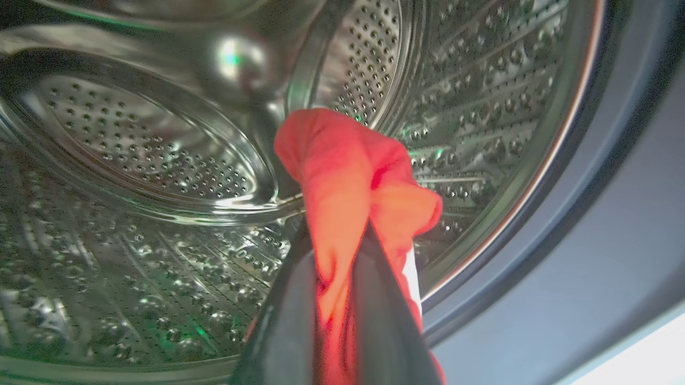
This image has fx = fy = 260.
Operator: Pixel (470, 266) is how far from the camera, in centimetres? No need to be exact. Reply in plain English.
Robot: Pixel (470, 266) sits 23 cm from the camera.
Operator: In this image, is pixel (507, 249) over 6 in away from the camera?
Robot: yes
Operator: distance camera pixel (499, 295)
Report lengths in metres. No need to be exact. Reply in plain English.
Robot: The distance from the camera to pixel (499, 295) is 0.20 m.
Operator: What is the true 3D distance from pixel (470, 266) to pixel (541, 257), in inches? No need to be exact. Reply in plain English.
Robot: Measured point to point, pixel (470, 266) and pixel (541, 257) are 2 in apart.
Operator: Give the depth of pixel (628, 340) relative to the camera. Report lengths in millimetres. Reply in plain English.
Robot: The camera sees pixel (628, 340) at a depth of 133 mm.
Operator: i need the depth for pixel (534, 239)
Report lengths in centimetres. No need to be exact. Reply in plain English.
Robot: The depth of pixel (534, 239) is 19 cm.
